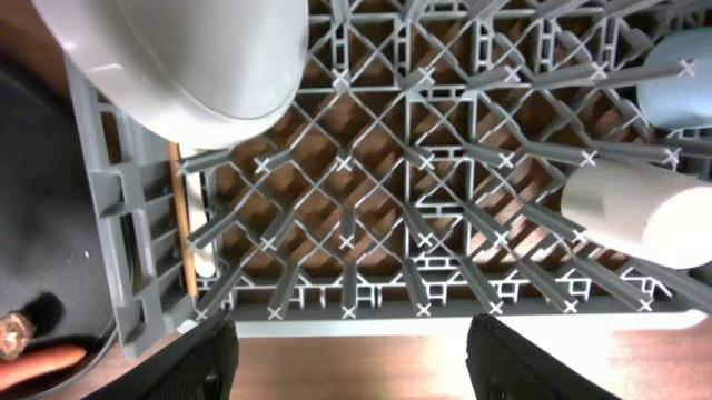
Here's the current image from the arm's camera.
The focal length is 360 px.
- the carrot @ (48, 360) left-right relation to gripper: left
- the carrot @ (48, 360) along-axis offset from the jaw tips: 7.1 in
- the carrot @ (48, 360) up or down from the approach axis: down
